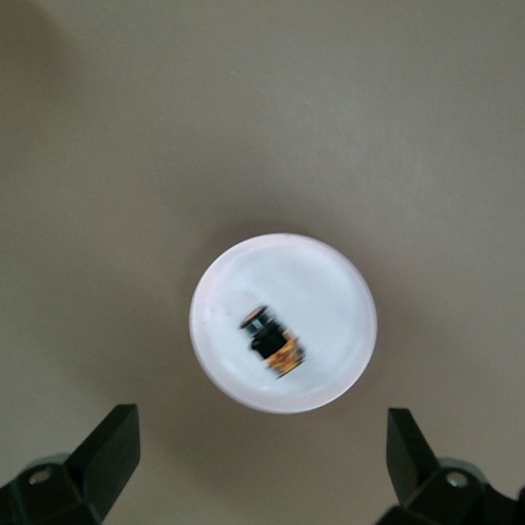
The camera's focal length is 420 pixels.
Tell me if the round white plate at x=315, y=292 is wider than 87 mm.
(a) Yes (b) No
a
